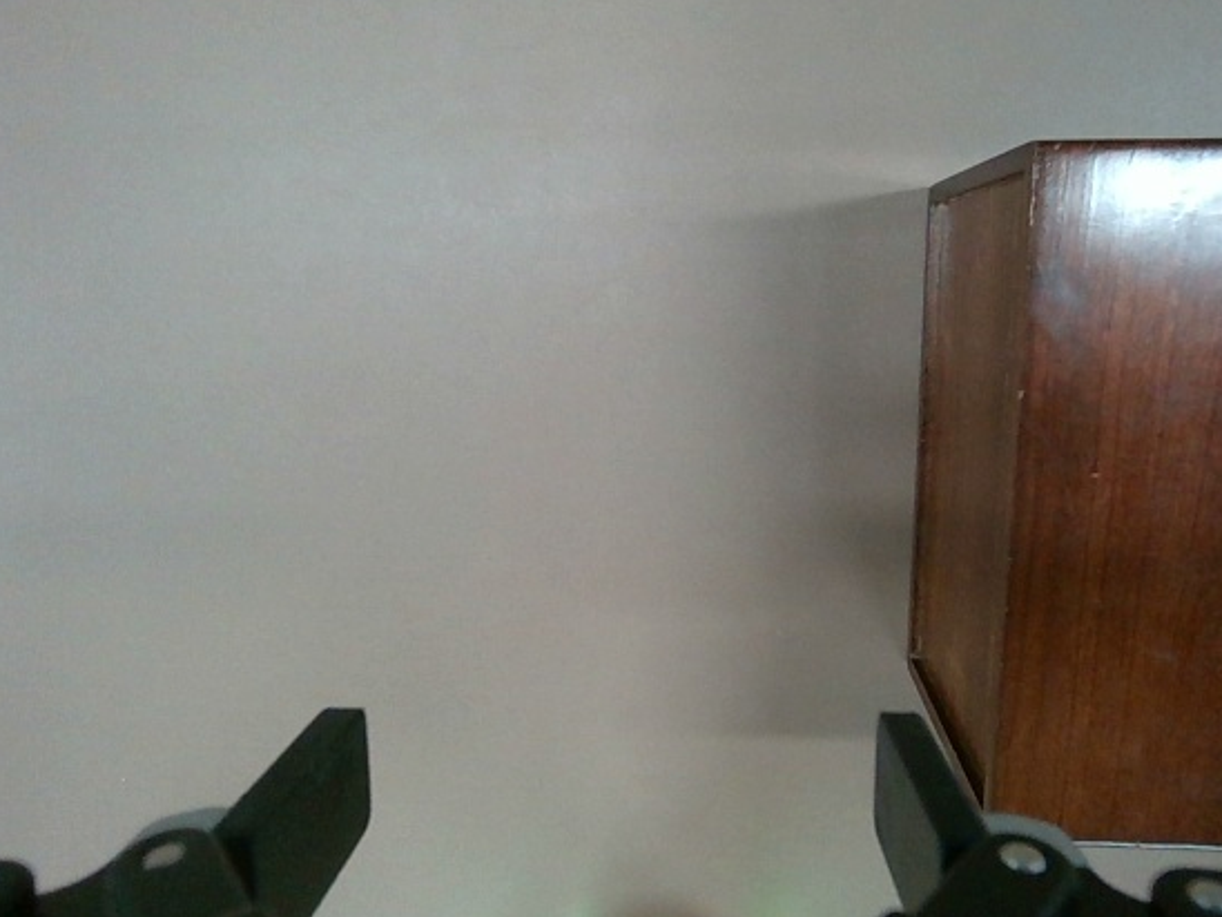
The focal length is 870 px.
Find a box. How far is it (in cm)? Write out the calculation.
Position in the image: (1160, 491)
Edges: (1145, 141), (1145, 840)
Size in pixels = 840 - 141 = 699 px
Actual size ~ 33.7 cm
Depth = focal length * actual size / size in pixels = 870 * 33.7 / 699 = 41.9 cm
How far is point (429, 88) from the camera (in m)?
0.592
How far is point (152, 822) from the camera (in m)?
0.708
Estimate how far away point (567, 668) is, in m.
0.661
